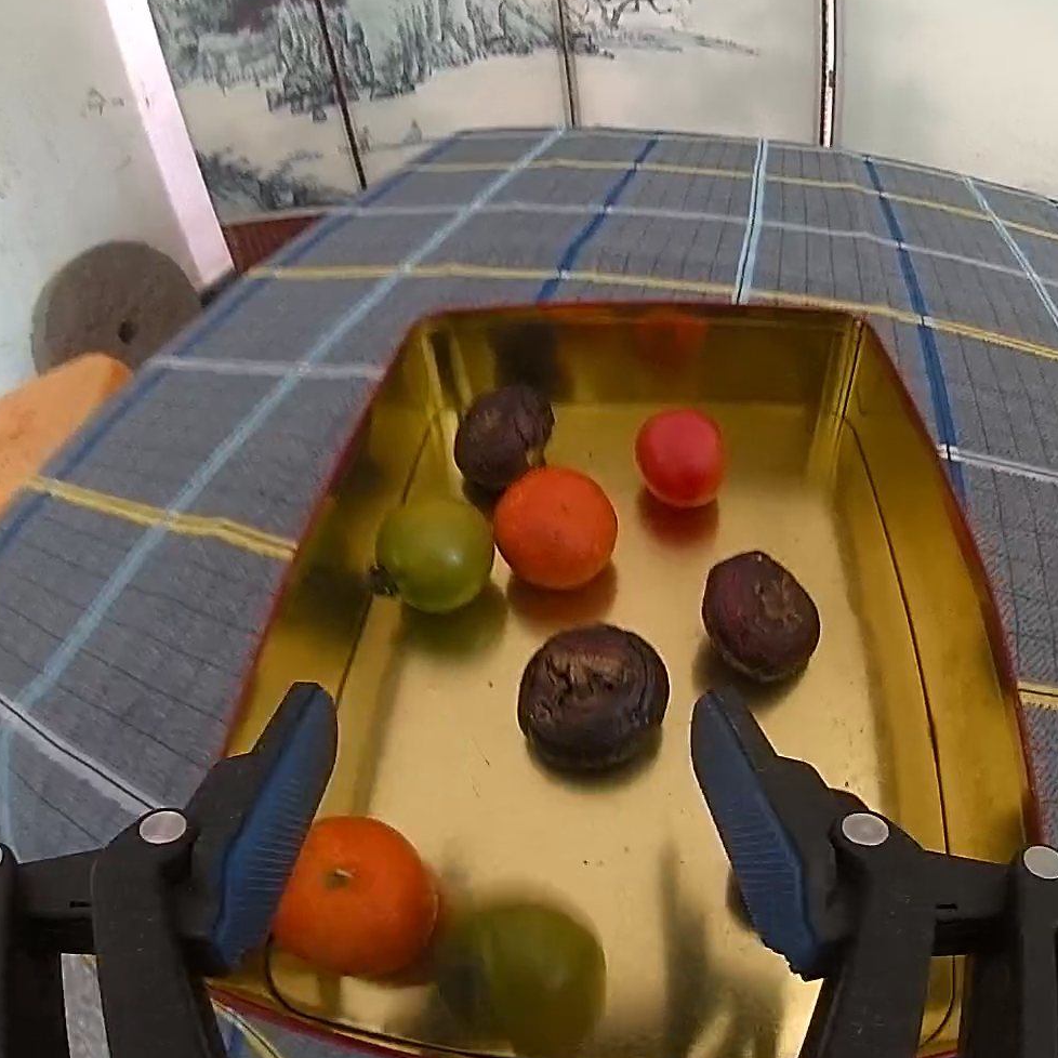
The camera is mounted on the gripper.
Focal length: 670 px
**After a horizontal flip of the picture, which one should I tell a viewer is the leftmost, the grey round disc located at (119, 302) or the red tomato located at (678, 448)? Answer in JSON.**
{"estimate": "the red tomato"}

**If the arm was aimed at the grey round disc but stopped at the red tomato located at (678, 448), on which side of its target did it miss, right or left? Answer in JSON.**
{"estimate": "right"}

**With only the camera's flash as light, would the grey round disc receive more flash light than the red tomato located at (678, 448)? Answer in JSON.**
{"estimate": "no"}

